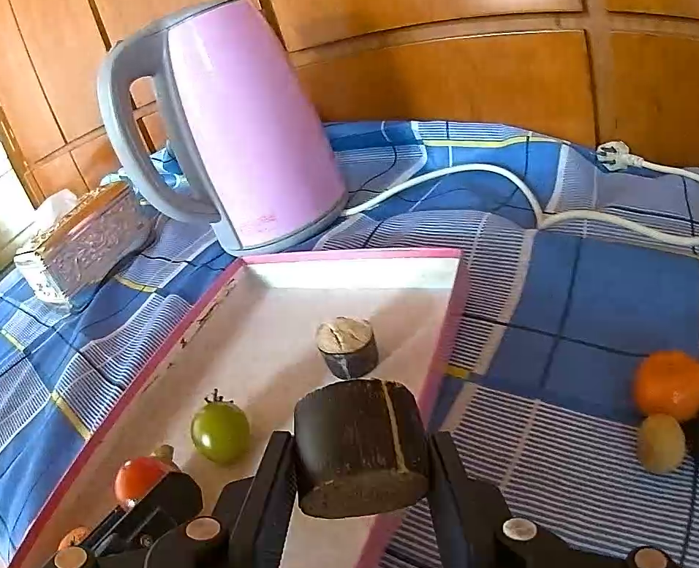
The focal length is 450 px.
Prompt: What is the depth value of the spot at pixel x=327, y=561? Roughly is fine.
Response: The spot at pixel x=327, y=561 sits about 0.17 meters away.

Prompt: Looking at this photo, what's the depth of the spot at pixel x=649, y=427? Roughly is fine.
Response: Somewhere near 0.16 meters.

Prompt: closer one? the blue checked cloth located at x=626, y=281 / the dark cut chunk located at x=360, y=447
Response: The dark cut chunk, by the look of it.

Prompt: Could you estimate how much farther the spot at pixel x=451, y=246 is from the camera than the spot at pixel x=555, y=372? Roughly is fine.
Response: Around 0.11 meters deeper.

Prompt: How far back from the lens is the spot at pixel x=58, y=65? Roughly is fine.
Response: The camera is 0.78 meters from the spot at pixel x=58, y=65.

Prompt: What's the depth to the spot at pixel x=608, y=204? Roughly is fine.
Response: Its depth is about 0.34 meters.

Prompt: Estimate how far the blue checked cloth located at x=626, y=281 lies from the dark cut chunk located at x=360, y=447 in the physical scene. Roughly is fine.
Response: 0.25 meters or so.

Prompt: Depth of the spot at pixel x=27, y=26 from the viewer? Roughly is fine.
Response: I'd say 0.74 meters.

